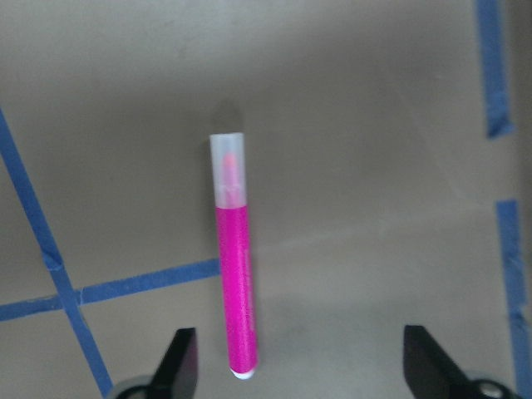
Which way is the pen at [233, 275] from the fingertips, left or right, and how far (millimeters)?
32mm to the left, approximately.
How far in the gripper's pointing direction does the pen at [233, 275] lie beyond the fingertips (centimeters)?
Approximately 6.2cm.
